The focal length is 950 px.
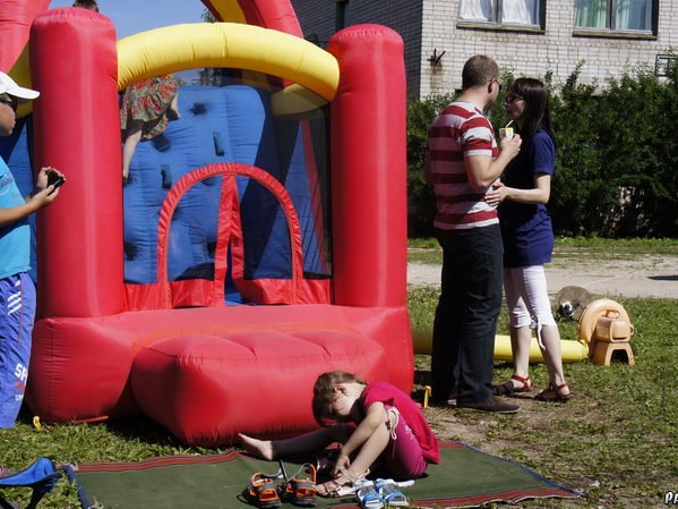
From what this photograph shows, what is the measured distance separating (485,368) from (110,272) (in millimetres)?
2174

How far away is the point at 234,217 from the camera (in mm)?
5832

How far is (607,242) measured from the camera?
741 inches

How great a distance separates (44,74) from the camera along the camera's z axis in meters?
4.83

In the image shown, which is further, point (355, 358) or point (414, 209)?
point (414, 209)

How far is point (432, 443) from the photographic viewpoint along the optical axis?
424cm

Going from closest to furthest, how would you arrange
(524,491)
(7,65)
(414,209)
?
1. (524,491)
2. (7,65)
3. (414,209)

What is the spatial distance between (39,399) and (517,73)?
16.7 metres

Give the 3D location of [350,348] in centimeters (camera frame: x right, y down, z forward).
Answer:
(6, 47, 479)

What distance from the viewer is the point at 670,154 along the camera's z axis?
19472mm

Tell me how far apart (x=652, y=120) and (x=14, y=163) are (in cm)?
1657

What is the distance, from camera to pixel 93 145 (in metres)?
4.89

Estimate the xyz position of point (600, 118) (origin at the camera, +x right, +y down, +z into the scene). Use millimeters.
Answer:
(5131, -2667, 18845)

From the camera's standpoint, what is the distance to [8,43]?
224 inches

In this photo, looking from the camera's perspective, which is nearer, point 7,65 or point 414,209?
point 7,65

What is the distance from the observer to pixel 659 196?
19688 millimetres

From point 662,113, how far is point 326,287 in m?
15.7

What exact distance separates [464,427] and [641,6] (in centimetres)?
1785

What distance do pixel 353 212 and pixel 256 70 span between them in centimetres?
99

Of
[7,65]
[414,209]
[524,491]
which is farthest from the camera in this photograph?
[414,209]

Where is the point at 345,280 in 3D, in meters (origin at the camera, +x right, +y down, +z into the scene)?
(0.04, 0.15, 5.54)

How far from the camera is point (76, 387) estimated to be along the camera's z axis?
15.8 ft

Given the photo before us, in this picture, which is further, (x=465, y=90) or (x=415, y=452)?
(x=465, y=90)
